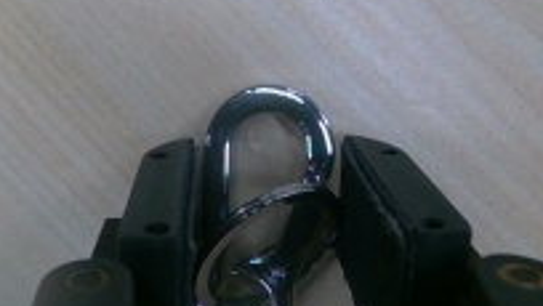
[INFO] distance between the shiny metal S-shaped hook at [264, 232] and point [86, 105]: 4.2 centimetres.
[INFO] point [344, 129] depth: 10.7 centimetres.
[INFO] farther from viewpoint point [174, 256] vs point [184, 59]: Point [184, 59].
